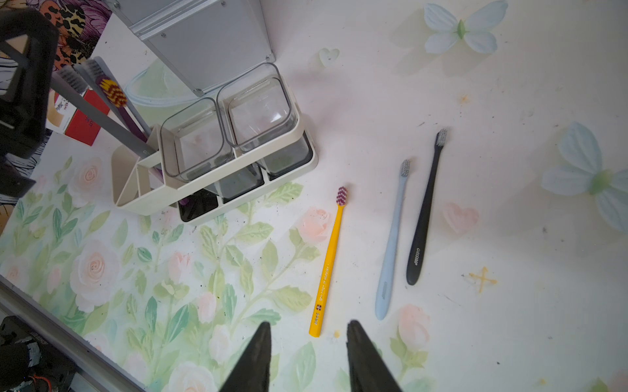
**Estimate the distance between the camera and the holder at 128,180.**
25.2 cm

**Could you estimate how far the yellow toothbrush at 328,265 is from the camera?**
28.1 cm

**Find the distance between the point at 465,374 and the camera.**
23.1 cm

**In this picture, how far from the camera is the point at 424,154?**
28.9 cm

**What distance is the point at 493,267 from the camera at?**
24.5 cm

